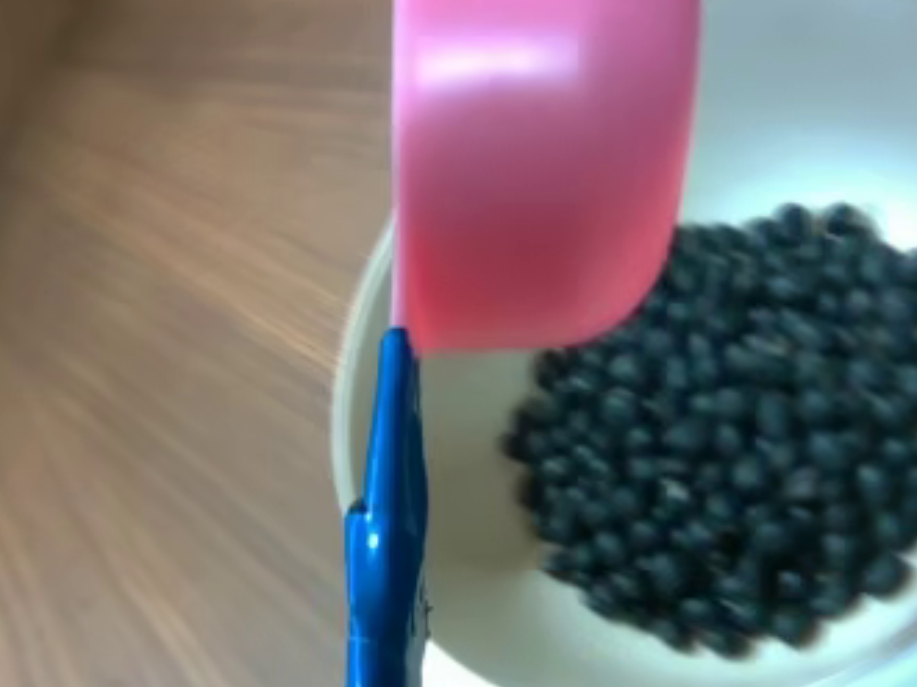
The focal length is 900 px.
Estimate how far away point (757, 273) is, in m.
0.23
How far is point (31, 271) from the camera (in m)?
0.68
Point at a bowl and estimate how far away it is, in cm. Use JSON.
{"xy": [890, 101], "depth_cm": 19.4}
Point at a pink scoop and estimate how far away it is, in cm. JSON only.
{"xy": [546, 31], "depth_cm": 10.2}
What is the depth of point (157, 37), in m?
0.66
